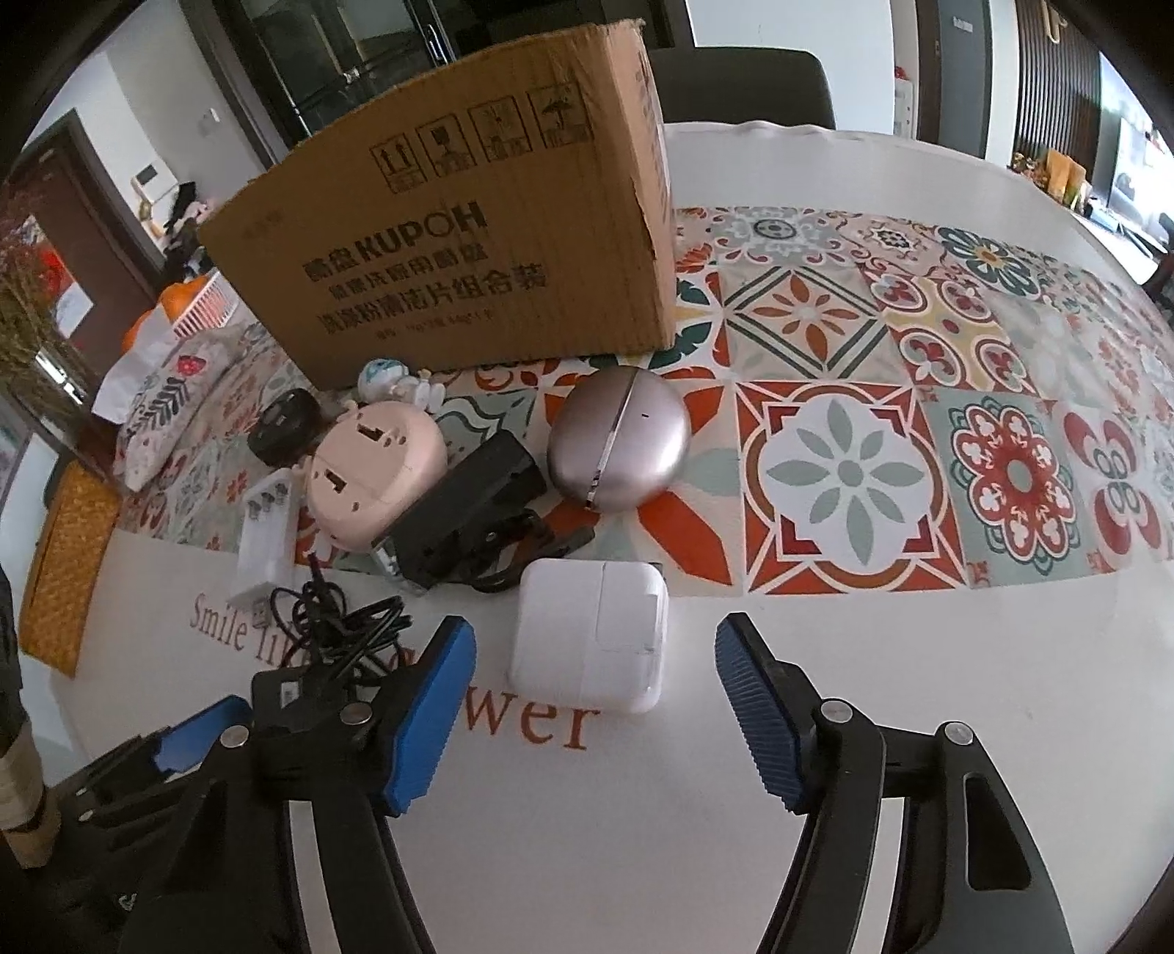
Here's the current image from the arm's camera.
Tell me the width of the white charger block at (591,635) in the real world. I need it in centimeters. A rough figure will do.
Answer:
Approx. 4 cm
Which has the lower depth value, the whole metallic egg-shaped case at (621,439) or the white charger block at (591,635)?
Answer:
The white charger block
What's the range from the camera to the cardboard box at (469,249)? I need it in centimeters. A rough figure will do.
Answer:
Approx. 15 cm
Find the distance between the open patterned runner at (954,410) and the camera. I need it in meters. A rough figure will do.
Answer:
Approx. 0.16 m
